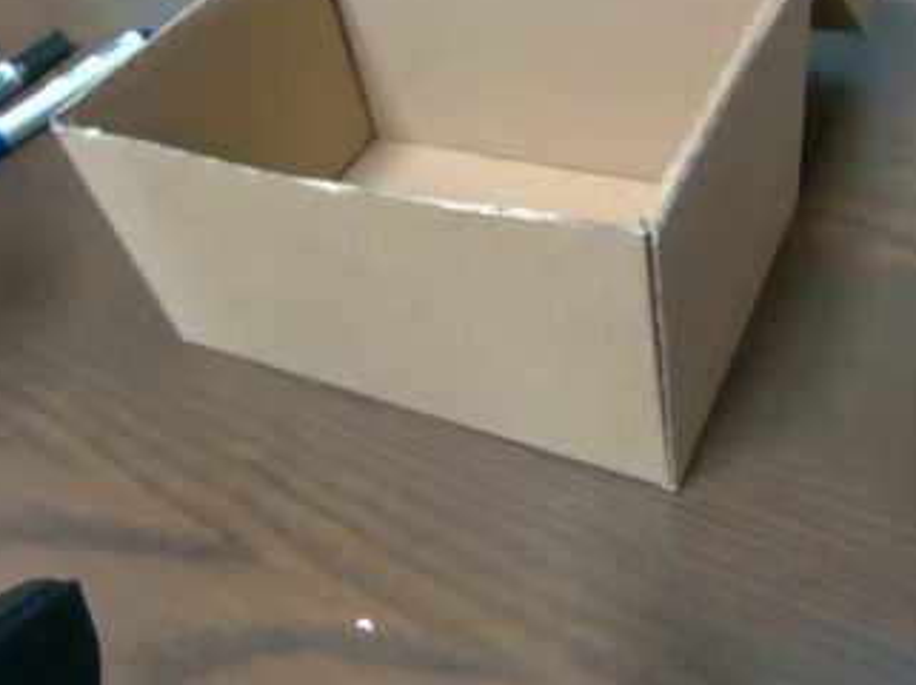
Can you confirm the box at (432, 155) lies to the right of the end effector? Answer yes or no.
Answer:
No.
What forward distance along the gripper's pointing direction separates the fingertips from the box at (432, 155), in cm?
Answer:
Approx. 31.6 centimetres.
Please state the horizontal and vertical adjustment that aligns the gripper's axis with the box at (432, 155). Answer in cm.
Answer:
3.8 centimetres to the left, 3.4 centimetres down.
